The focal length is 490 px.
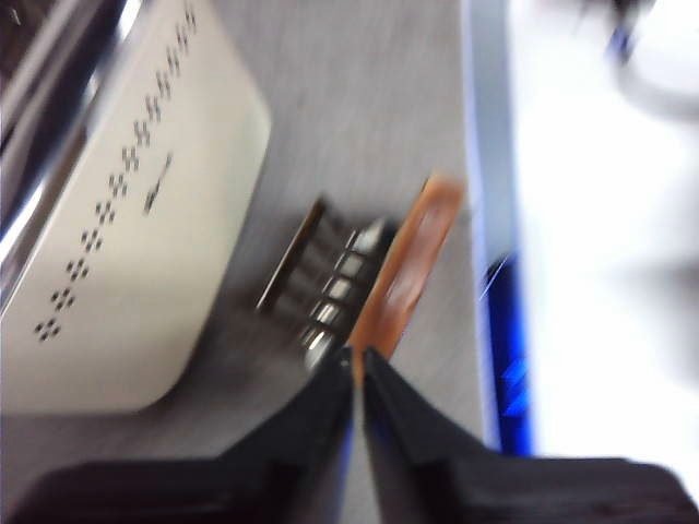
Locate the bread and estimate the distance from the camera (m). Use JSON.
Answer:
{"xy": [413, 268], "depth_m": 0.186}

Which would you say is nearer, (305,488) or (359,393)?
(305,488)

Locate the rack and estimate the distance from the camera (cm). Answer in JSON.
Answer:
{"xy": [321, 285], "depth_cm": 34.3}

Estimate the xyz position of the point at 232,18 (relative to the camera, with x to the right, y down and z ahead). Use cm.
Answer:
(-10.6, -20.7, 42.0)

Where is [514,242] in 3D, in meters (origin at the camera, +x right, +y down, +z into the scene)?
(0.107, -0.014, 0.338)

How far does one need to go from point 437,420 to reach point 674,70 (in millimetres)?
384

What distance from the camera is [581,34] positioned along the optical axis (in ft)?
1.237

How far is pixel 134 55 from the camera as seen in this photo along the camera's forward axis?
20.7 cm

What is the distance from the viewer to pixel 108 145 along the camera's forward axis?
0.205m

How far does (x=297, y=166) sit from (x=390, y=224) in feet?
0.278

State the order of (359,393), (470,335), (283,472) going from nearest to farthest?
(283,472)
(359,393)
(470,335)

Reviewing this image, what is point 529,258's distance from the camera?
0.334 m

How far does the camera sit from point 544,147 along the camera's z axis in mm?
355

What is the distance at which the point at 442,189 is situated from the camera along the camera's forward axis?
0.201 m

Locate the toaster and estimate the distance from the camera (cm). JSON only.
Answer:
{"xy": [130, 240], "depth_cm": 23.3}

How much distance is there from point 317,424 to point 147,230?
7.33 inches

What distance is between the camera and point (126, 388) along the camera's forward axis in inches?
10.80

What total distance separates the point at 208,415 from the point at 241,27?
0.310m

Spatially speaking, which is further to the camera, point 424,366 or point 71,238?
point 424,366

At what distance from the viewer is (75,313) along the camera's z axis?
0.695ft
